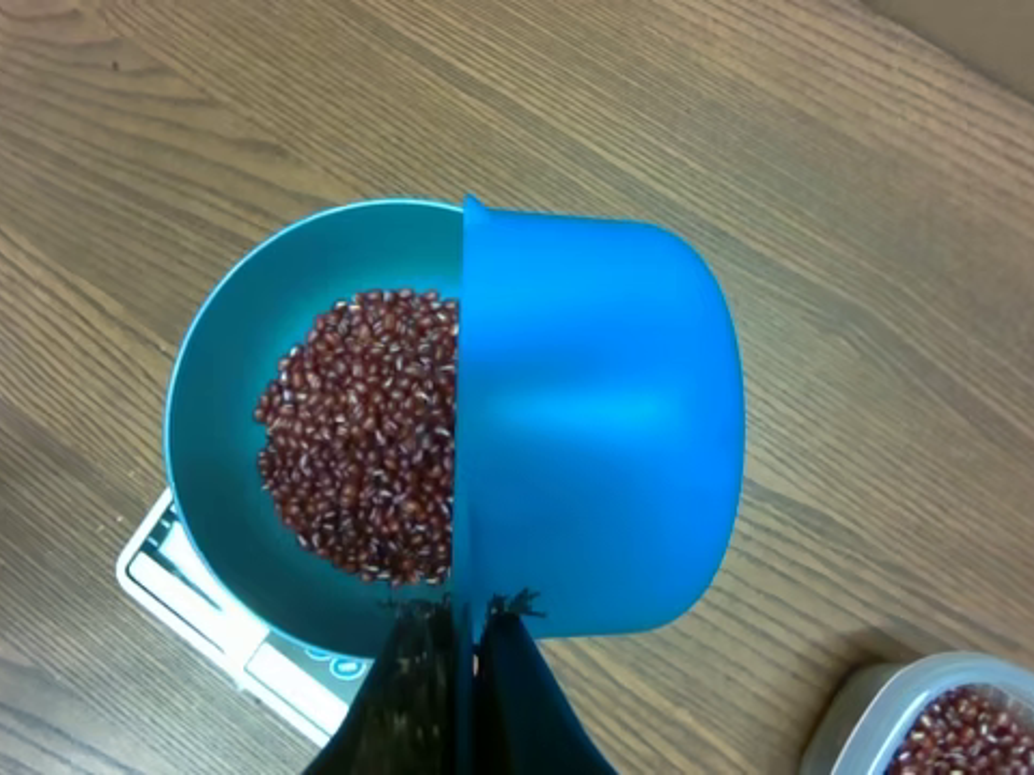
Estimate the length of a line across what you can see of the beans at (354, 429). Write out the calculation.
Physical span ≈ 11.9 cm
Edge pixels: (350, 572), (358, 294)
Apparent span = √((358 − 350)² + (572 − 294)²) = 278 px
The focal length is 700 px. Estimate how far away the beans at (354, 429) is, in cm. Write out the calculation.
Distance = focal length × physical span / apparent span = 700 × 11.9 / 278 = 30.0 cm
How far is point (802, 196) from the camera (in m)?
0.367
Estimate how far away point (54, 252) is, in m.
0.365
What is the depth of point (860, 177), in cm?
36.9
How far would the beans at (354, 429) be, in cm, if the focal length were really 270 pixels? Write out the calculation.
Distance = focal length × physical span / apparent span = 270 × 11.9 / 278 = 11.6 cm
